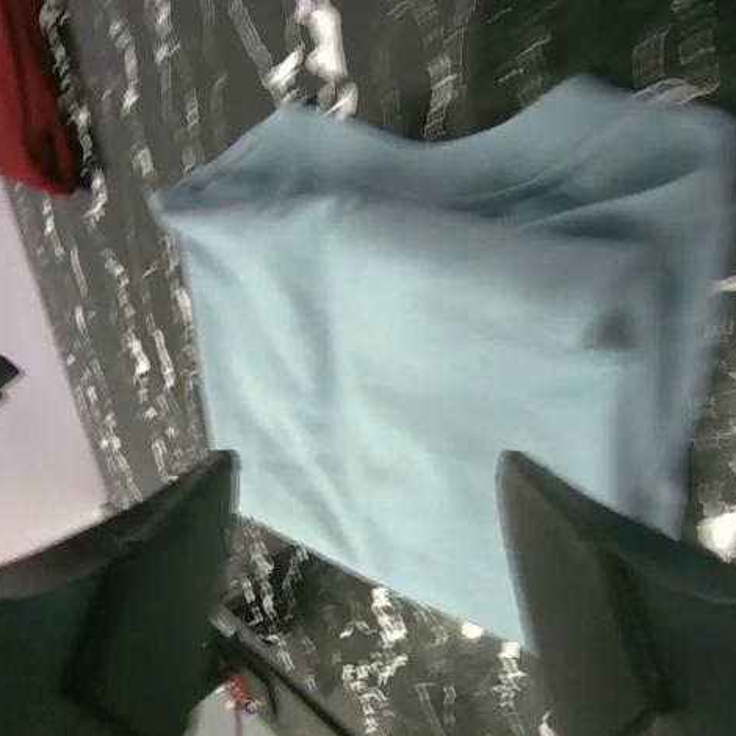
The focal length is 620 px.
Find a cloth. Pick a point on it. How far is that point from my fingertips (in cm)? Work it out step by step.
Where the fingertips would meet: pixel (366, 462), depth ≈ 14.9 cm
Cloth: pixel (418, 309), depth ≈ 23.0 cm
Forward = object depth − fingertip depth = 23.0 − 14.9 = 8.1 cm
Right of the fingertips ≈ 1.8 cm
Down from the fingertips ≈ -4.7 cm
Straight-line distance = √(forward² + right² + down²) = √(8.1² + 1.8² + (-4.7)²) = 9.5 cm
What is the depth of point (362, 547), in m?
0.331
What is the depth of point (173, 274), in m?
0.448
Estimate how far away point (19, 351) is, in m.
0.742
